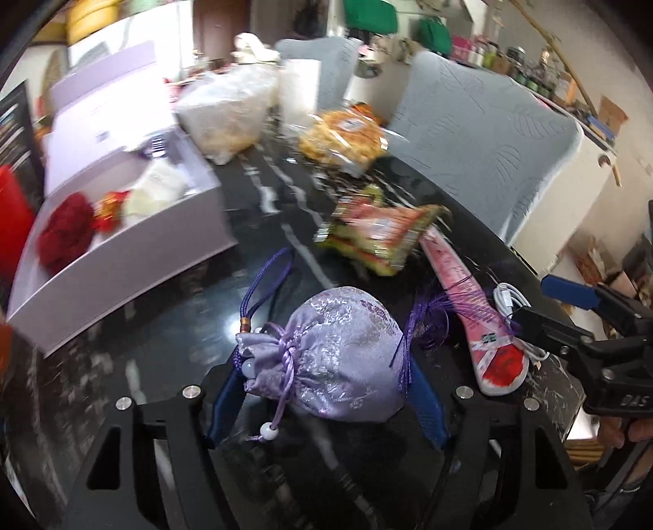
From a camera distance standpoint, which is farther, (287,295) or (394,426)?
(287,295)

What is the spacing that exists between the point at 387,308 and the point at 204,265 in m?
0.144

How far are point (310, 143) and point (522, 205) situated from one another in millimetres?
406

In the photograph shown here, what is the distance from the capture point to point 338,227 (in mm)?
176

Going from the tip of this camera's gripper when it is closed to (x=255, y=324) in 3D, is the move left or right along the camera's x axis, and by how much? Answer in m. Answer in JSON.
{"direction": "left", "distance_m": 0.045}

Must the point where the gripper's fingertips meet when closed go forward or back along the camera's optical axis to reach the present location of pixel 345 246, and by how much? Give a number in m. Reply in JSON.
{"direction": "forward", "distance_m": 0.045}

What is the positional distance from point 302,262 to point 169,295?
0.108 metres

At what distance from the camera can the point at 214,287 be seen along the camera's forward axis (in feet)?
0.566

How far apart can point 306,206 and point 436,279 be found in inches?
5.42

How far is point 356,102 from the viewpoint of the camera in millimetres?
1745

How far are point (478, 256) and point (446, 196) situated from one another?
103mm

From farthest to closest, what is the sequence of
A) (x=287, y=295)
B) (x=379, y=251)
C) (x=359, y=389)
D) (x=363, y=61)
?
(x=363, y=61) → (x=287, y=295) → (x=379, y=251) → (x=359, y=389)

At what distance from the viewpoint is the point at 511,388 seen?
126mm

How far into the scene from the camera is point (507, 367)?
0.447 ft

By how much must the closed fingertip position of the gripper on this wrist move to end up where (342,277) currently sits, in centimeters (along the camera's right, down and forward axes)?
(1.3, -3.4, 5.6)

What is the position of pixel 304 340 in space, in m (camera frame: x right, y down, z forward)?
(-0.008, 0.026, 0.098)

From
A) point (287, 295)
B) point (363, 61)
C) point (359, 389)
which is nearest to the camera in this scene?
point (359, 389)

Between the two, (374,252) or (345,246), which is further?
(345,246)

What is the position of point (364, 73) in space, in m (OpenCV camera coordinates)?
(0.325, -1.663, 1.542)

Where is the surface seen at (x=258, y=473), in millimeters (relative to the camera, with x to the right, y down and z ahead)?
(-36, 107, 101)

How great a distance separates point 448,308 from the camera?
0.160 metres

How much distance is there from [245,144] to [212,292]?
0.769 feet

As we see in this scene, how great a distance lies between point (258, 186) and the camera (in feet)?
0.837

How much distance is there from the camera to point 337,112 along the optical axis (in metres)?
0.270

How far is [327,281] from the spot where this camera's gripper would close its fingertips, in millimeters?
61

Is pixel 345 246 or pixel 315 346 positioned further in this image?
pixel 345 246

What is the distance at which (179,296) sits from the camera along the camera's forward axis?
16.4 centimetres
